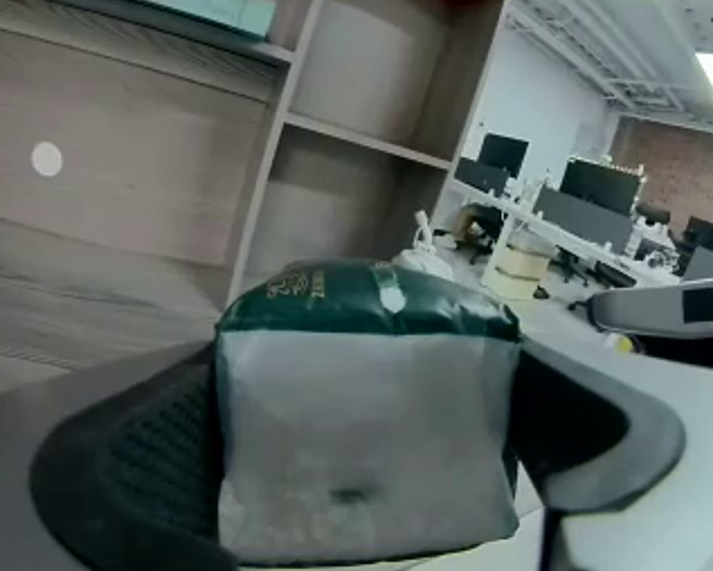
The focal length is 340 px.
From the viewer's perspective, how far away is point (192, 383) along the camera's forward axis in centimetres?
9.5

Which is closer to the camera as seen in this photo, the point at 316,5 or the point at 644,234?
the point at 316,5

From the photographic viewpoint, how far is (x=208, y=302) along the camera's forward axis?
0.458m

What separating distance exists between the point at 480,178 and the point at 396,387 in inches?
130.12

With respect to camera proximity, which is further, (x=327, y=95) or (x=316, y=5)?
(x=327, y=95)

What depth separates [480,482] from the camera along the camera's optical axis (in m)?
0.103

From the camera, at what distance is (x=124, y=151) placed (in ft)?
1.318

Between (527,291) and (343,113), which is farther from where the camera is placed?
(527,291)

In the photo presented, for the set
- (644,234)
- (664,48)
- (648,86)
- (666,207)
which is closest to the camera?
(644,234)

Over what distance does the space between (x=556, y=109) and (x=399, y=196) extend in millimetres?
4522

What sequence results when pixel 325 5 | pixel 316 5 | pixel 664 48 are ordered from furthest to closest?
pixel 664 48, pixel 325 5, pixel 316 5

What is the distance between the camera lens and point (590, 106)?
3794mm

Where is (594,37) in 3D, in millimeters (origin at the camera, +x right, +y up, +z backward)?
(2584, 2448, -2469)

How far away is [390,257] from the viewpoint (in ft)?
1.903

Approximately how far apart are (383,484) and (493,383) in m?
0.045

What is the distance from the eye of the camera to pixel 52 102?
329mm

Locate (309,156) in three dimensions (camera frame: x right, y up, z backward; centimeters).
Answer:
(-7.5, 19.7, -49.6)

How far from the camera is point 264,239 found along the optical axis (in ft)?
1.783

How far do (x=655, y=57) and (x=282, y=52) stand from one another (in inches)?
167.24

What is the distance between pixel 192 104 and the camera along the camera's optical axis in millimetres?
398

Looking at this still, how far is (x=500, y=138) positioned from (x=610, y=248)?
5.311ft

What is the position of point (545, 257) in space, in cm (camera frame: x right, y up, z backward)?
(161.8, 17.4, -272.7)

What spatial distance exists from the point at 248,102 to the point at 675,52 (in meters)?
4.100
